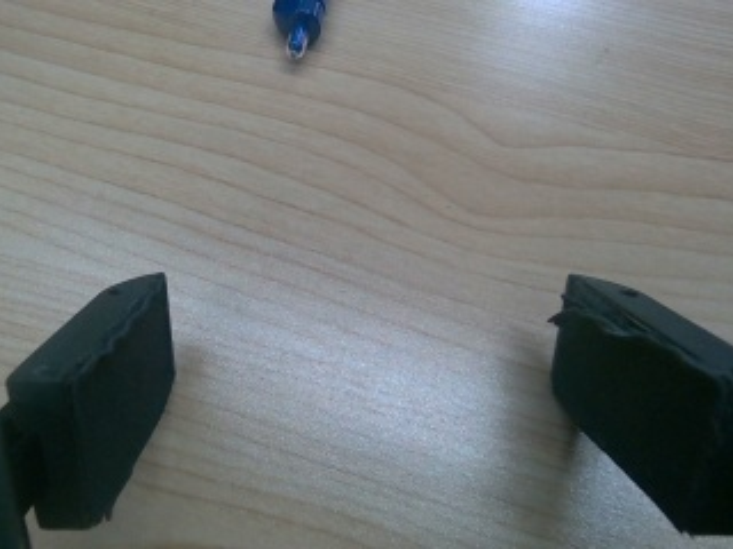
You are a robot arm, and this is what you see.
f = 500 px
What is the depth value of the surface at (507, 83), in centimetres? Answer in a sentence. The range from the camera to the surface at (507, 83) is 14.9cm.
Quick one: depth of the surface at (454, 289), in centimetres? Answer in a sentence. In camera coordinates, the surface at (454, 289) has a depth of 11.6cm.
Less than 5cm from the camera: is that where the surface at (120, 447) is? No.
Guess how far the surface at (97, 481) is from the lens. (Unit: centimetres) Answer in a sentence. The surface at (97, 481) lies at roughly 6.1cm from the camera.
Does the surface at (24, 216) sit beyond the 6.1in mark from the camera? No.
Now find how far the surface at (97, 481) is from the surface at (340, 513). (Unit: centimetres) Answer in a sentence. Measured in 3D, the distance from the surface at (340, 513) to the surface at (97, 481) is 4.7cm.
